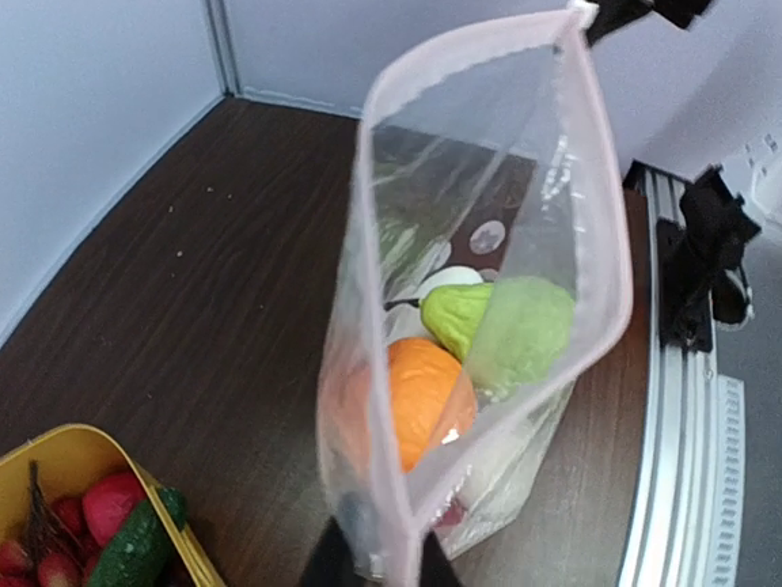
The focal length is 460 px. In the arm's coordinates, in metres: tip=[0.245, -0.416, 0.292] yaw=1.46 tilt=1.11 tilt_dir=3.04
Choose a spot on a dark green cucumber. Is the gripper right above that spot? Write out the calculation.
Dark green cucumber: at (133, 560)
Going straight down, the gripper lands at: (385, 568)
Offset right in the picture ~ -0.161 m
Offset up in the picture ~ -0.017 m
Picture right, in the arm's axes = (cos(yaw), sin(yaw)) = (cos(1.46), sin(1.46)) = (0.111, 0.994)
Picture up, in the arm's axes = (-sin(yaw), cos(yaw)) = (-0.994, 0.111)
Move = offset right * picture right + offset up * picture up = -0.161 * (0.111, 0.994) + (-0.017) * (-0.994, 0.111) = (-0.001, -0.162) m
Goal = tip + move = (0.245, -0.416) + (-0.001, -0.162) = (0.244, -0.578) m
Length of the move = sqrt((-0.001)**2 + (-0.162)**2) = 0.162 m
Lined up (within 0.02 m)? 0.162 >= 0.02, so no
